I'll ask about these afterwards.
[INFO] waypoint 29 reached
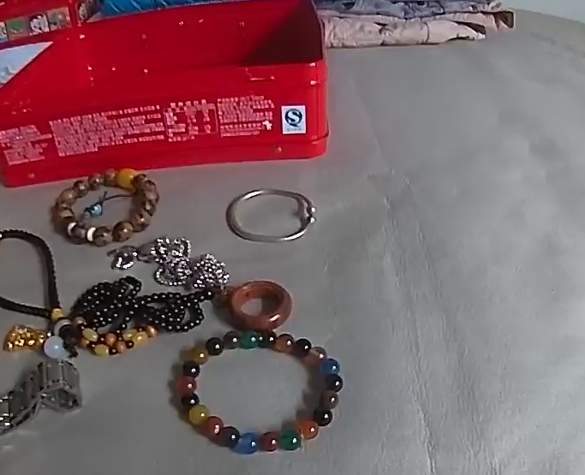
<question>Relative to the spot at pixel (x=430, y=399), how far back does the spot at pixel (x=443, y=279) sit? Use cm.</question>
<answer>around 5.7 cm</answer>
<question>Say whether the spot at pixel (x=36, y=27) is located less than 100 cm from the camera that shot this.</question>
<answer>yes</answer>
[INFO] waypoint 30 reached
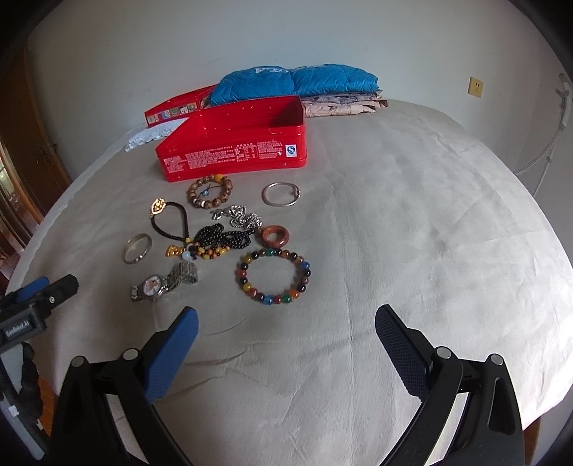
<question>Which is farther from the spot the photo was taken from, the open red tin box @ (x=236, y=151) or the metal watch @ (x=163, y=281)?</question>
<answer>the open red tin box</answer>
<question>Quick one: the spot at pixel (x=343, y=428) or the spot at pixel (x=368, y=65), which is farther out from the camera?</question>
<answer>the spot at pixel (x=368, y=65)</answer>
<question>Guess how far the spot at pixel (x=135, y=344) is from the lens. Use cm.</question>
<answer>around 16.3 cm</answer>
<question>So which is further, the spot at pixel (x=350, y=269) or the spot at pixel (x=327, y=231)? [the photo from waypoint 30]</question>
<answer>the spot at pixel (x=327, y=231)</answer>
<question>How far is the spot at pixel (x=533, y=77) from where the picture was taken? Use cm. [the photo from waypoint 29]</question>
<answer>around 51.2 cm</answer>
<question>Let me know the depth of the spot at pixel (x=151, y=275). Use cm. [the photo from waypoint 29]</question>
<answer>around 27.2 cm</answer>
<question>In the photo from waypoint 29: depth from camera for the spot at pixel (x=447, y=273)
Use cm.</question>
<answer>around 26.1 cm</answer>
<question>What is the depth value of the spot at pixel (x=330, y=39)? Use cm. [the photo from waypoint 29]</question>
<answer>around 55.1 cm</answer>
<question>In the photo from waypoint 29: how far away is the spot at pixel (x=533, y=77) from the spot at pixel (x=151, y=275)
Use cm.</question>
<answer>around 45.5 cm</answer>
